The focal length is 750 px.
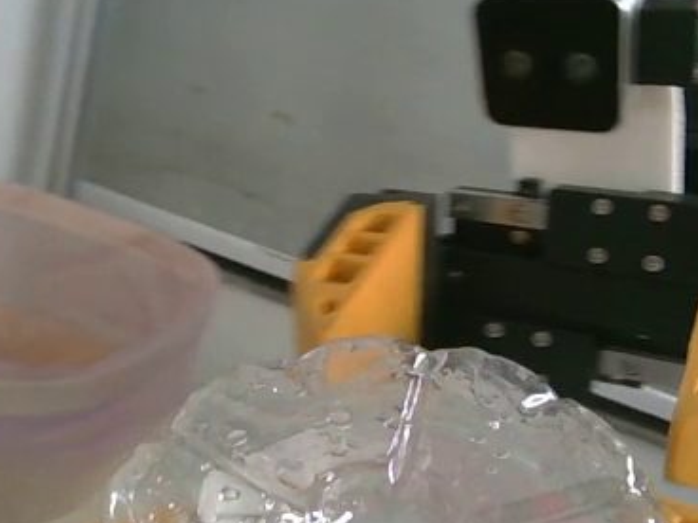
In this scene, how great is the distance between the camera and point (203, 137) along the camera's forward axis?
0.867 m

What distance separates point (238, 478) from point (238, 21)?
2.652ft

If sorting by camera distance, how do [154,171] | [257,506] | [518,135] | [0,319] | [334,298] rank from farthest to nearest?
[154,171], [0,319], [518,135], [334,298], [257,506]

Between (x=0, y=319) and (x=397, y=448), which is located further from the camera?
(x=0, y=319)

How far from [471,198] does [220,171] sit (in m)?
0.662

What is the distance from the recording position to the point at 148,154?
0.893 meters

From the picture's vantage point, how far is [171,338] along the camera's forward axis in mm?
447

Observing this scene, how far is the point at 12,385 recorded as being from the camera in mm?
369

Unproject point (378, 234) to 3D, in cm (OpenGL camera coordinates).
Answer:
(0.9, 0.8, -21.5)

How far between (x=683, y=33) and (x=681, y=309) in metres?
0.078

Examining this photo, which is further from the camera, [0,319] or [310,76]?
[310,76]

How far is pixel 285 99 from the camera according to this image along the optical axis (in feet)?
2.715

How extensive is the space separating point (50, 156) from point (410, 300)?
0.734 meters

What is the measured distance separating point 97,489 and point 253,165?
1.566 feet

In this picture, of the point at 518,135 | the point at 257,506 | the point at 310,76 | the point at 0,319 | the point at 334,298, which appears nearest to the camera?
the point at 257,506

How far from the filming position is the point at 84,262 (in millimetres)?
602

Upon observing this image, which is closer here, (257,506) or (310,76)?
(257,506)

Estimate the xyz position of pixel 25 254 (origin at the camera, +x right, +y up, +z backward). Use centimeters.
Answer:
(-25.6, 0.5, -60.5)

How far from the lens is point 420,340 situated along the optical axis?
24.3cm

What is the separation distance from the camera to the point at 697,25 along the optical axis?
0.610 ft

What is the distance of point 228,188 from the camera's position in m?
0.878

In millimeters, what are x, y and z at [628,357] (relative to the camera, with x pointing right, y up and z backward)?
(88, -30, -229)

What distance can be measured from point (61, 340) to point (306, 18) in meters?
0.412
